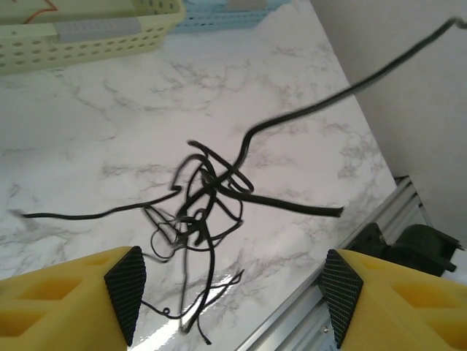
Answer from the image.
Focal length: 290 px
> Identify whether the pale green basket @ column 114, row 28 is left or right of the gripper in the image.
Left
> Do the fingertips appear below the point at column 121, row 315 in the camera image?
No
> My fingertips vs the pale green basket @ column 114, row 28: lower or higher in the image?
Lower
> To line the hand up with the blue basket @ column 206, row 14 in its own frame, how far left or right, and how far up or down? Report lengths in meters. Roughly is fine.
0.04 m left / 0.07 m up
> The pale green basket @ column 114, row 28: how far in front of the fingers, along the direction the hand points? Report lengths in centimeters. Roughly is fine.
23 cm
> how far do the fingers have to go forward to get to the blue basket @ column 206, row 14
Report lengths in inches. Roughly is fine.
15 in
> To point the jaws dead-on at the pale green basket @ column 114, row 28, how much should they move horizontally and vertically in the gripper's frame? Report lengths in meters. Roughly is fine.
0.12 m left / 0.06 m up
